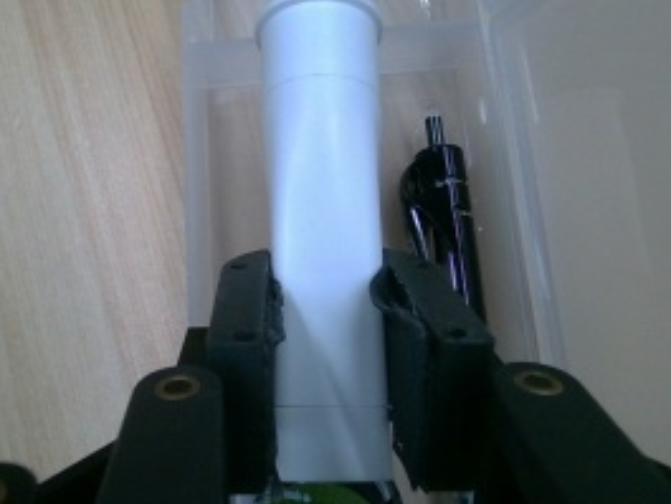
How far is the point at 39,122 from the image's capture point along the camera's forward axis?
0.141m

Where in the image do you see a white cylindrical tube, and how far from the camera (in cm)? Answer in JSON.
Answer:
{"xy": [322, 181], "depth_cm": 9.5}

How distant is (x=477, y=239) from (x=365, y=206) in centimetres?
5.4

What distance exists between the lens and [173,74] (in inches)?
5.76

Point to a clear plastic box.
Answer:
(502,105)

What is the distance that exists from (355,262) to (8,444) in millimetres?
99

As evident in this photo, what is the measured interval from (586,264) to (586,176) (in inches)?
0.90

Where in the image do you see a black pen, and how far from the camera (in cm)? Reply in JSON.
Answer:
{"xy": [441, 211], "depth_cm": 13.2}

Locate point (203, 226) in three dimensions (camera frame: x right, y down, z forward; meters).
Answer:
(-0.034, -0.006, 0.138)

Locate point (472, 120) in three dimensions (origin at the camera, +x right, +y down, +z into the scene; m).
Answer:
(0.035, -0.034, 0.147)

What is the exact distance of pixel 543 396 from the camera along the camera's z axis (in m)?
0.071

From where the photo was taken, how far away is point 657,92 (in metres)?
0.152

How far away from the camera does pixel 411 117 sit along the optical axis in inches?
5.78

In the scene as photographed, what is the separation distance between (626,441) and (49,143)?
0.466ft

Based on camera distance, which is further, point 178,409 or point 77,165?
point 77,165

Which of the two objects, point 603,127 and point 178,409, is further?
point 603,127

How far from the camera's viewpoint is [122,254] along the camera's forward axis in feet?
0.445

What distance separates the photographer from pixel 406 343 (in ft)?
0.277

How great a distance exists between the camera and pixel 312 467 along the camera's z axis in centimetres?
8.7

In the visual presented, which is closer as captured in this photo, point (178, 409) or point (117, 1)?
point (178, 409)
